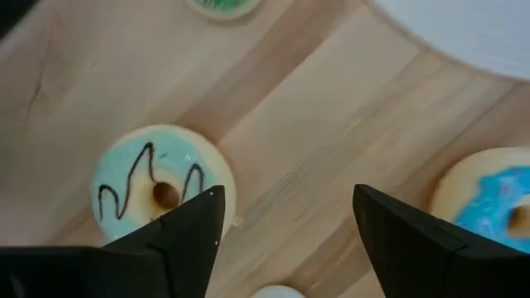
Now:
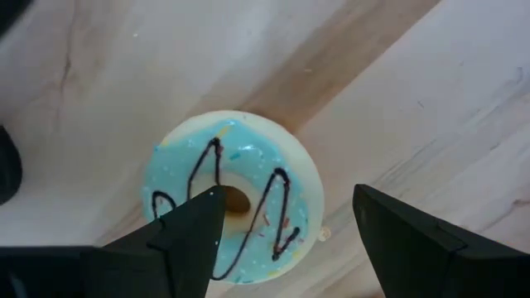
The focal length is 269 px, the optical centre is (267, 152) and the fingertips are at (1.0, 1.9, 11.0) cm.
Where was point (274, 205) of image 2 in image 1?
[193, 192]
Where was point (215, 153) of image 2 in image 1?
[149, 154]
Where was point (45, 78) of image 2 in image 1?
[18, 97]
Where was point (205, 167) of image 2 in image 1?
[141, 164]
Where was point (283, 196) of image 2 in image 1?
[199, 185]
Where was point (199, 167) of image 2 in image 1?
[137, 165]
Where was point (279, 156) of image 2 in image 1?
[197, 155]
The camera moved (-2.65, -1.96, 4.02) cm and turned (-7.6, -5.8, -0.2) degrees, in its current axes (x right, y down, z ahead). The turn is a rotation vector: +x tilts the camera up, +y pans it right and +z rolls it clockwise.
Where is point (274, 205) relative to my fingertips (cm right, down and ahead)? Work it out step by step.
Match in image 1: (193, 192)
Lens distortion: small
Corrected for the turn = (193, 192) rotated by (7.6, 5.8, 0.2) degrees = (222, 155)
Parallax in x = 222 - 274 = -52 px
Pixels from centre = 222 - 267 = -45 px
Depth = (focal length · move right - pixels from centre · move ahead) / parallax = (269 · (-2.65) - (-45) · 4.02) / (-52) = (-712.85 - (-180.9)) / (-52) = -531.95 / (-52) = 10.2 cm
Right of the camera = (x - centre x) · depth / focal length = (274 - 267) · 10.2 / 269 = 0.3 cm
Down from the camera = (y - centre y) · depth / focal length = (205 - 152) · 10.2 / 269 = 2.0 cm
Offset = (right, down, depth) - fingertips = (0.3, 2.0, 10.2) - (1.0, 1.9, 11.0) = (-0.7, 0.1, -0.8) cm
Between the fingers? yes
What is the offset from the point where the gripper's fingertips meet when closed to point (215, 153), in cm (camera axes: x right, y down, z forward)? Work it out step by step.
Match in image 1: (149, 154)
Lens distortion: small
Corrected for the turn = (149, 154) rotated by (7.6, 5.8, 0.2) degrees = (180, 118)
Parallax in x = 180 - 215 = -35 px
Pixels from centre = 180 - 267 = -87 px
Depth = (focal length · move right - pixels from centre · move ahead) / parallax = (269 · (-2.65) - (-87) · 4.02) / (-35) = (-712.85 - (-349.74)) / (-35) = -363.11 / (-35) = 10.4 cm
Right of the camera = (x - centre x) · depth / focal length = (215 - 267) · 10.4 / 269 = -2.0 cm
Down from the camera = (y - centre y) · depth / focal length = (153 - 152) · 10.4 / 269 = 0.0 cm
Offset = (right, down, depth) - fingertips = (-2.0, 0.0, 10.4) - (1.0, 1.9, 11.0) = (-3.0, -1.9, -0.6) cm
Between the fingers? no
